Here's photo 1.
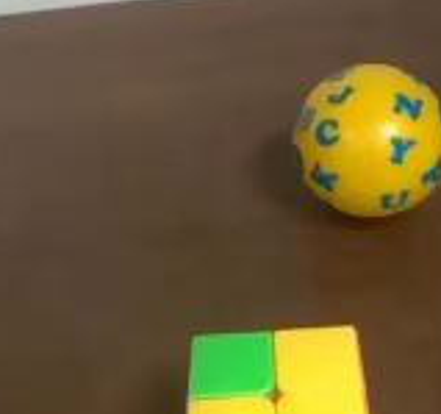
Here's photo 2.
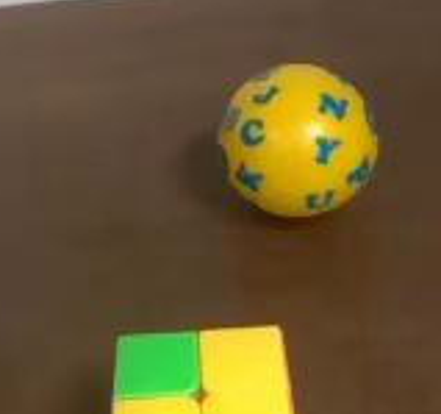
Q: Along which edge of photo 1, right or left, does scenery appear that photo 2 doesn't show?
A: left
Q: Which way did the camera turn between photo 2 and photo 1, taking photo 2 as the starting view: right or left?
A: left
